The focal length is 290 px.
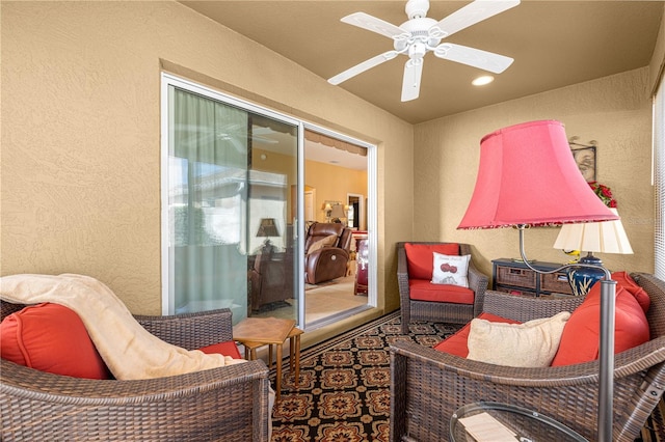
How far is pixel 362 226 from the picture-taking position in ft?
29.9

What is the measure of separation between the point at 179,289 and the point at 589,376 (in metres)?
2.12

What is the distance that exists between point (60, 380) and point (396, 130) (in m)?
3.85

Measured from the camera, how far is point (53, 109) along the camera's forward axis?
141 centimetres

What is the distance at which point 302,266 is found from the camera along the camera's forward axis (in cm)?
283

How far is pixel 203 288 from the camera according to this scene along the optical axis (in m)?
2.11

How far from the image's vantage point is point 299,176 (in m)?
2.80

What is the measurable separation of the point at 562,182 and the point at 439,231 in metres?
3.46

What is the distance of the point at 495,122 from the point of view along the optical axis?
11.6ft

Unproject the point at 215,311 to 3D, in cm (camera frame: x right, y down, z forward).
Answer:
(-70, 54, 176)

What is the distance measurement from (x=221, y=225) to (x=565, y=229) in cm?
256

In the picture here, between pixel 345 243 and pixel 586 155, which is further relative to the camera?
pixel 345 243

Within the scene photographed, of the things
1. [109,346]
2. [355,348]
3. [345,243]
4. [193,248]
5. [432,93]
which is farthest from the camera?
[345,243]

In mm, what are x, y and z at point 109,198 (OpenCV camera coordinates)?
(-1206, -121, 1594)

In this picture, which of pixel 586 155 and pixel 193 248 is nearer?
pixel 193 248

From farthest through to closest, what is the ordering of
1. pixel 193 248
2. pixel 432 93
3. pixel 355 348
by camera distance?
pixel 432 93 → pixel 355 348 → pixel 193 248

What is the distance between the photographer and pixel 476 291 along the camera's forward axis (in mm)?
2855

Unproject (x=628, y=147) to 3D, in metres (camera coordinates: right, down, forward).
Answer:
(2.79, -0.69, 2.78)

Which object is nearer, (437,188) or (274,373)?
(274,373)

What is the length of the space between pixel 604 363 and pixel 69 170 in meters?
2.16

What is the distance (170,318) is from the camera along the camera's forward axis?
1.62m

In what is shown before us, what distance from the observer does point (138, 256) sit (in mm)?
1709

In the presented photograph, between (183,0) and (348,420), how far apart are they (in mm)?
2760
